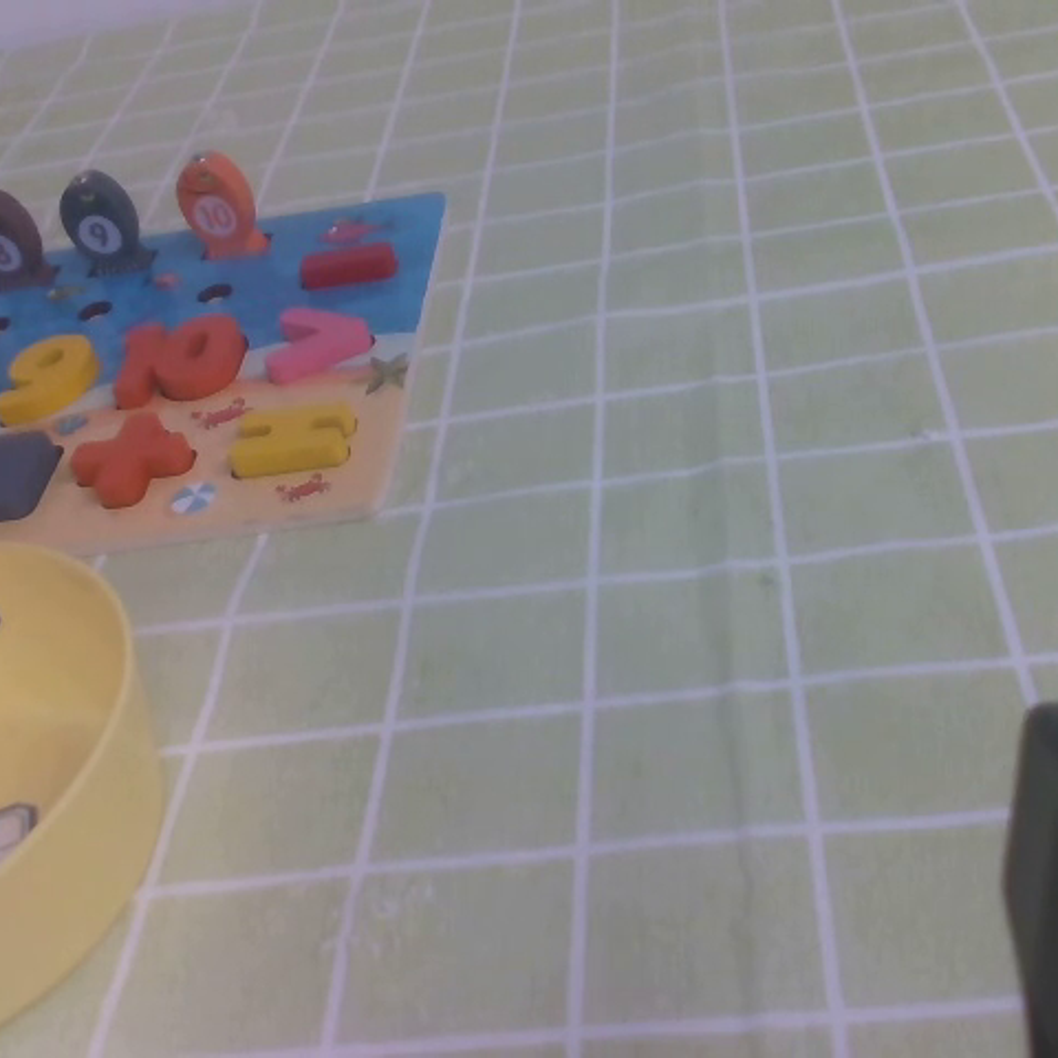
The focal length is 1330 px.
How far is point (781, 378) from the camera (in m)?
0.397
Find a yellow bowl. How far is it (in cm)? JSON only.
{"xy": [20, 847], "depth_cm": 27.2}
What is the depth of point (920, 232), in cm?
43.9
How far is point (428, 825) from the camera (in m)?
0.302
